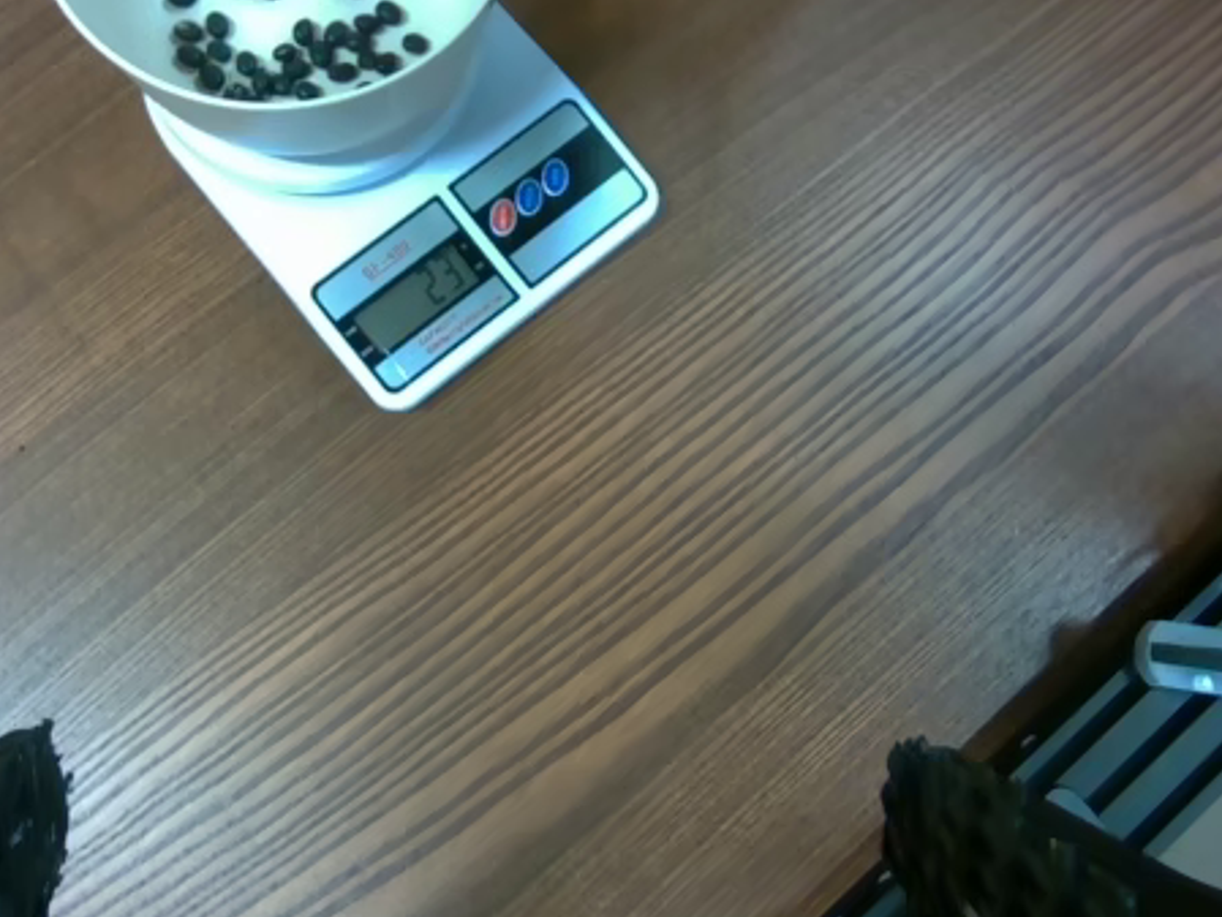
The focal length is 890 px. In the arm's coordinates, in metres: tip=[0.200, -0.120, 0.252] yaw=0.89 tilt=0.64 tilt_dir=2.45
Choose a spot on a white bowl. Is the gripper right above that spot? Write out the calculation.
White bowl: pixel (368, 123)
Going straight down, the gripper lands at: (488, 674)
Gap right in the picture ≈ -0.044 m
Gap up in the picture ≈ 0.192 m
Picture right, in the arm's axes = (cos(yaw), sin(yaw)) = (cos(0.89), sin(0.89)) = (0.629, 0.777)
Picture up, in the arm's axes = (-sin(yaw), cos(yaw)) = (-0.777, 0.629)
Move = gap right * picture right + gap up * picture up = -0.044 * (0.629, 0.777) + 0.192 * (-0.777, 0.629) = (-0.177, 0.087) m
New position = tip + move = (0.200, -0.120) + (-0.177, 0.087) = (0.023, -0.033) m
Length of the move = sqrt((-0.177)^2 + 0.087^2) = 0.197 m
Lined up (within 0.02 m)? 0.197 >= 0.02, so no
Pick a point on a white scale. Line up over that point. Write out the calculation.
White scale: pixel (417, 262)
Going straight down, the gripper lands at: (488, 674)
Gap right in the picture ≈ -0.031 m
Gap up in the picture ≈ 0.165 m
Picture right, in the arm's axes = (cos(yaw), sin(yaw)) = (cos(0.89), sin(0.89)) = (0.629, 0.777)
Picture up, in the arm's axes = (-sin(yaw), cos(yaw)) = (-0.777, 0.629)
Move = gap right * picture right + gap up * picture up = -0.031 * (0.629, 0.777) + 0.165 * (-0.777, 0.629) = (-0.148, 0.080) m
New position = tip + move = (0.200, -0.120) + (-0.148, 0.080) = (0.052, -0.040) m
Length of the move = sqrt((-0.148)^2 + 0.080^2) = 0.168 m
Already lined up (within 0.02 m)? 0.168 >= 0.02, so no
